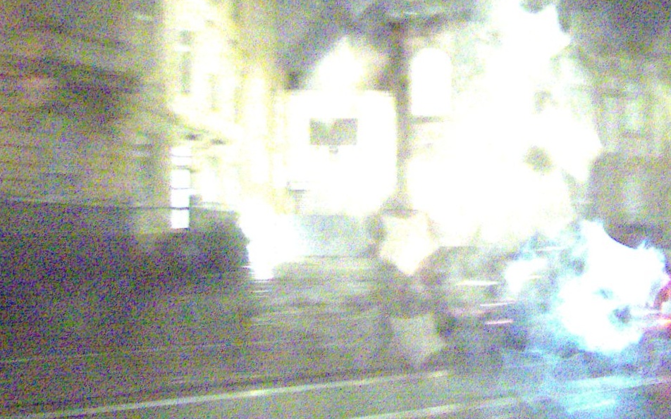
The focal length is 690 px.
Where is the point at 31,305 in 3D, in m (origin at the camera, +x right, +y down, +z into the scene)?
(-4.90, 1.54, 12.66)

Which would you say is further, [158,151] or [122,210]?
[158,151]

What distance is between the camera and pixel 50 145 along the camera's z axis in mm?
18210

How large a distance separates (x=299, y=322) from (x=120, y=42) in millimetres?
10115

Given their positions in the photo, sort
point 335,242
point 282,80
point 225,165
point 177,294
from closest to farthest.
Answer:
point 177,294 → point 225,165 → point 335,242 → point 282,80

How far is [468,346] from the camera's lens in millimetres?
9274

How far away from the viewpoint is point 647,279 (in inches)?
317

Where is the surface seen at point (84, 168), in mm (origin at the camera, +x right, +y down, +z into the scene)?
(-5997, -949, 18687)

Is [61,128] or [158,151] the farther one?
[158,151]

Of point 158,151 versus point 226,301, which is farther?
point 158,151

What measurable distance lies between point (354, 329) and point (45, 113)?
11.1 m

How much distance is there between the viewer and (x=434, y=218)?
1783 centimetres

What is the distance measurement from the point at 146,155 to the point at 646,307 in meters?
16.6

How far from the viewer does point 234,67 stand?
30879 millimetres

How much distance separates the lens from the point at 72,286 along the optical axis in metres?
15.8

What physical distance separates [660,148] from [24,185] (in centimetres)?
2011

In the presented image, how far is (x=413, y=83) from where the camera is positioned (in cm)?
2272

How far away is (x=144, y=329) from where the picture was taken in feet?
34.4

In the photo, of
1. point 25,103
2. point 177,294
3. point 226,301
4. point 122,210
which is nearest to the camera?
point 226,301

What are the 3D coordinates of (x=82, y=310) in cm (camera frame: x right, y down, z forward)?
(-390, 155, 1197)

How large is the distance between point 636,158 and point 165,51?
16.2 m

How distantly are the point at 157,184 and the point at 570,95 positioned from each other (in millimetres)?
13688

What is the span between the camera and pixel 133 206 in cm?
1978
